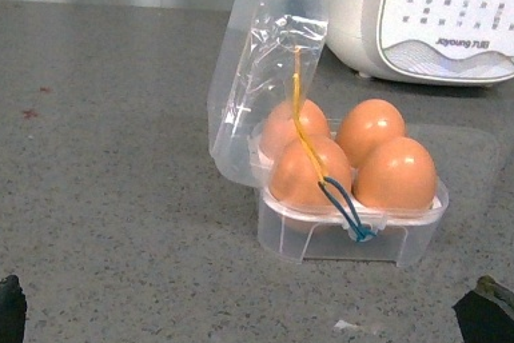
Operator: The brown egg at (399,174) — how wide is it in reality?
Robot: 3.9 centimetres
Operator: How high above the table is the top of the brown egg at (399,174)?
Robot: 6.3 centimetres
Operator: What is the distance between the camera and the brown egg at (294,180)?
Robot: 27.0 centimetres
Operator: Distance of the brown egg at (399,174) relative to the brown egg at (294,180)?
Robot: 5.2 centimetres
